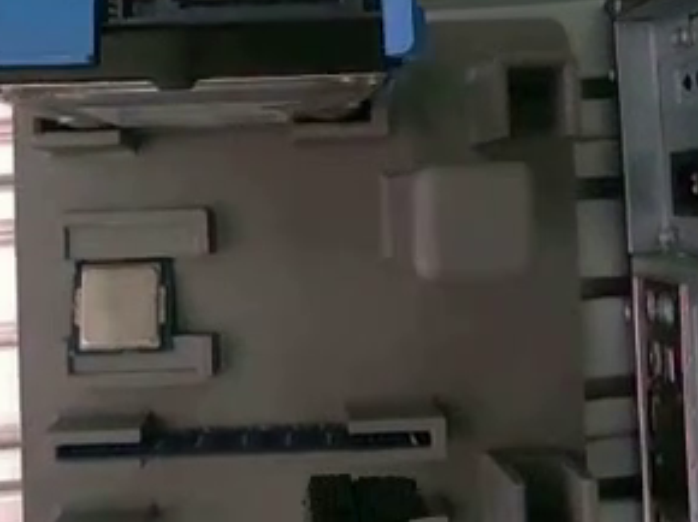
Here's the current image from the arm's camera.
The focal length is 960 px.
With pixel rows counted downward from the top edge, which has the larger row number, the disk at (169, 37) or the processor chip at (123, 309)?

The processor chip

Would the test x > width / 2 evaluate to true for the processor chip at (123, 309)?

No

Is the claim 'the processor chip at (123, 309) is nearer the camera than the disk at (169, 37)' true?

No

